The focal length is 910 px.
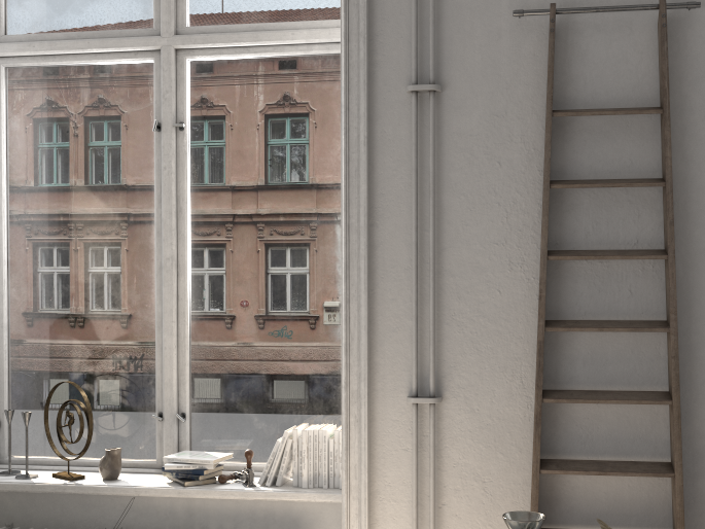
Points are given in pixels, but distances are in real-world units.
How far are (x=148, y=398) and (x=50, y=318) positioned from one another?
23.5 inches

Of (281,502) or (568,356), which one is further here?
(281,502)

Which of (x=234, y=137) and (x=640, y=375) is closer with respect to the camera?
(x=640, y=375)

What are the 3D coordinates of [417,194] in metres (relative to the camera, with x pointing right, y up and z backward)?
(0.24, 0.26, -3.41)

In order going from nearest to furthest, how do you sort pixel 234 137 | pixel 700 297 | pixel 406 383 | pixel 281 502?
pixel 700 297
pixel 406 383
pixel 281 502
pixel 234 137

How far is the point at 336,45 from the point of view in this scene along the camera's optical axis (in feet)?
13.2

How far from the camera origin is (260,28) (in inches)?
162

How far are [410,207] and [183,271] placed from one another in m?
1.22

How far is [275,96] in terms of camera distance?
4.10 m

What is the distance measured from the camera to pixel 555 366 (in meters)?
3.32

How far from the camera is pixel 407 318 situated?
11.3 feet

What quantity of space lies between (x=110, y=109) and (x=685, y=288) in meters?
2.64

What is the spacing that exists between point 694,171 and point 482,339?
3.20 feet

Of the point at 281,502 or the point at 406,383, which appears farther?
the point at 281,502

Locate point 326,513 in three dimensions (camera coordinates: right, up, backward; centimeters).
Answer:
(-11, -103, -376)

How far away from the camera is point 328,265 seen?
403 cm

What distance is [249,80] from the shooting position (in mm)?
4126

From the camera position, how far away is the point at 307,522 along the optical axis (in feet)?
12.4

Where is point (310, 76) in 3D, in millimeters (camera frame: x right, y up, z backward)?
(-183, 822, -4070)

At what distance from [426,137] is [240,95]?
1.08 m

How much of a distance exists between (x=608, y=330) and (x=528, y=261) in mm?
391

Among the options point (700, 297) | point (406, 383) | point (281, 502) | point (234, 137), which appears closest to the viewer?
point (700, 297)

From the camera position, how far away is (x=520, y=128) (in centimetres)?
337
